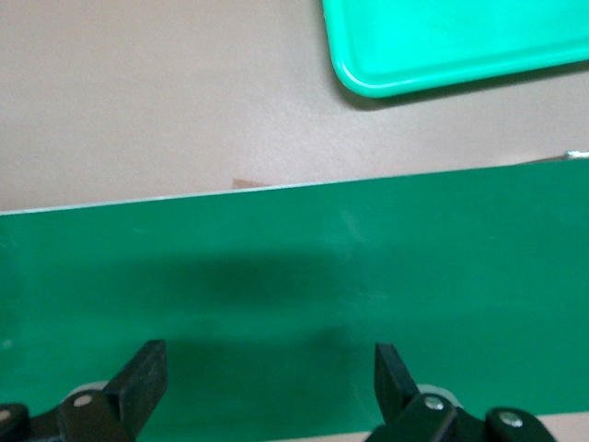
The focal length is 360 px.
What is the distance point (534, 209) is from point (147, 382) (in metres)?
0.21

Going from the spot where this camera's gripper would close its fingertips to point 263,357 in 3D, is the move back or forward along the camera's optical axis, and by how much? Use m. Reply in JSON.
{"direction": "forward", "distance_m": 0.041}

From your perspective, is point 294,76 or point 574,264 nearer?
point 574,264

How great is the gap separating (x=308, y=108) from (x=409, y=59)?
0.08 meters

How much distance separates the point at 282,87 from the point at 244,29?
51 millimetres

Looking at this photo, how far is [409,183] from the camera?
0.20m

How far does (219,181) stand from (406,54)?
0.555 feet

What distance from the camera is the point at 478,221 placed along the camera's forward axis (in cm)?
20.1

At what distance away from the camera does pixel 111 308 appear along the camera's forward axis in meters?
0.20

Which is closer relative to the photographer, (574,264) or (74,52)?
(574,264)

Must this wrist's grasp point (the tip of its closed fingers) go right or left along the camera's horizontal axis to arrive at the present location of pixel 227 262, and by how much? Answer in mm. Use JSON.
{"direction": "left", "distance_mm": 28}

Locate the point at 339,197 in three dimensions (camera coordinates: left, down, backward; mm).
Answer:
(-24, -14, -200)

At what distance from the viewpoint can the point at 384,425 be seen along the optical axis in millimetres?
90

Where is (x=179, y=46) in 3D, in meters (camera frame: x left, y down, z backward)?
(0.088, -0.132, -0.265)

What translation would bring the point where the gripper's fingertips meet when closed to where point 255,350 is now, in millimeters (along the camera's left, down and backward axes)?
(13, 14, -41)

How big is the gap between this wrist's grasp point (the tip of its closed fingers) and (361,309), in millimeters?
63

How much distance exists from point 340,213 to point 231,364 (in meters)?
0.11

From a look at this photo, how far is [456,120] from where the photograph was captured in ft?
0.88

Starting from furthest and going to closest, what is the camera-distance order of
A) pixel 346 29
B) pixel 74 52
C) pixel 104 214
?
1. pixel 74 52
2. pixel 346 29
3. pixel 104 214

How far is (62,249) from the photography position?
20.1 cm

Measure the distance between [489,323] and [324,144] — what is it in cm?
16.2

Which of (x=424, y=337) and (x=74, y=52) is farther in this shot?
(x=74, y=52)

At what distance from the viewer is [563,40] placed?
0.863ft

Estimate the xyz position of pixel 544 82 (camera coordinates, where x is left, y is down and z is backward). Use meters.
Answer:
(-0.187, -0.106, -0.266)

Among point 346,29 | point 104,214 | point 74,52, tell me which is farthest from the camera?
point 74,52

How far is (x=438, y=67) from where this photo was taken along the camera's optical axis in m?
0.26

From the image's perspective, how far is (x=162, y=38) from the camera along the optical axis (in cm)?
26.4
